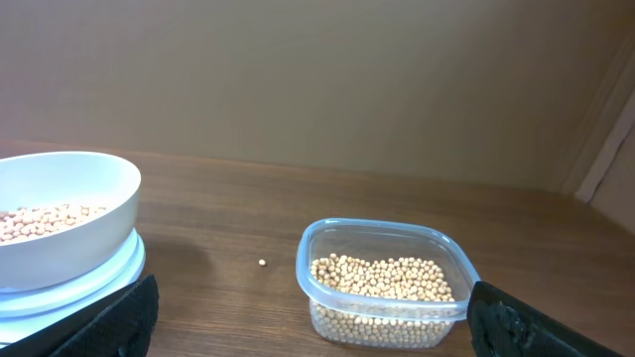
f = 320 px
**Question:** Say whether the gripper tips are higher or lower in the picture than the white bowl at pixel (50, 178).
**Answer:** lower

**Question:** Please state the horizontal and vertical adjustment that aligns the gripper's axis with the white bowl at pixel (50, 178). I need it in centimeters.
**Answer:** left: 28.9; down: 7.3

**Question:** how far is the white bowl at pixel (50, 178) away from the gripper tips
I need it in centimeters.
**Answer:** 38.3

